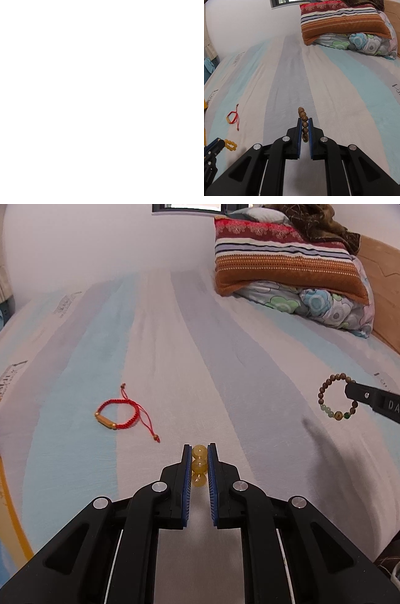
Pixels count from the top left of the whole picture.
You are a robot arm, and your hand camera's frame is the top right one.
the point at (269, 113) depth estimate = 10.4 inches
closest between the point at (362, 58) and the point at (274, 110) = the point at (274, 110)
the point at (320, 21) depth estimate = 18.4 inches
